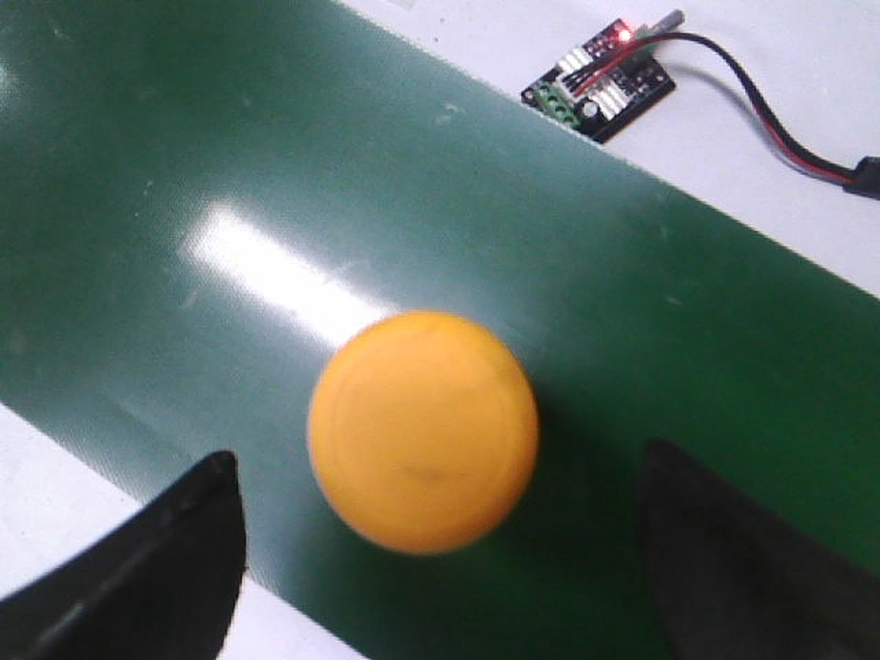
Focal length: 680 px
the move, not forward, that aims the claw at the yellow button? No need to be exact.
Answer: Before approaching the yellow button, the arm must first move 5 mm to the left and 12 mm up.
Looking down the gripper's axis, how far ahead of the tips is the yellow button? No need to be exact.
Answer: Measured along the approach axis, the fingertips are short of the yellow button by 7 mm.
